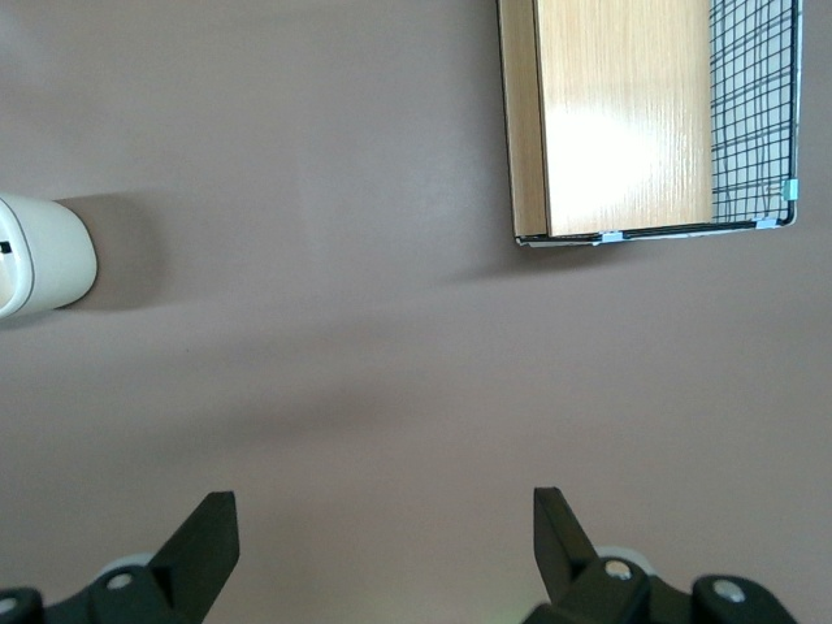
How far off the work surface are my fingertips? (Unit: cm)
I'd estimate 47.9 centimeters.

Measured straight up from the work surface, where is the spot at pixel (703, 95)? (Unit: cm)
It's 15.4 centimeters up.

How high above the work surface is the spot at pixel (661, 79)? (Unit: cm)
Its height is 15.4 centimeters.

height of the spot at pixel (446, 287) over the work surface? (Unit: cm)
Its height is 0.0 centimeters.

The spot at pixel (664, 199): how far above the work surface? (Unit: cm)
It's 15.5 centimeters up.

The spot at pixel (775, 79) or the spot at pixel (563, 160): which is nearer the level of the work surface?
It's the spot at pixel (563, 160).

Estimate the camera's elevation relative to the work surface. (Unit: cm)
It's 62.4 centimeters up.

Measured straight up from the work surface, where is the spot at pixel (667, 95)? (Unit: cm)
Its height is 15.4 centimeters.

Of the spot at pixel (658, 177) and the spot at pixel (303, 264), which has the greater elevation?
The spot at pixel (658, 177) is higher.

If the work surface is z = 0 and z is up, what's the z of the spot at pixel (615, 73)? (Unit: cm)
It's 15.5 centimeters up.

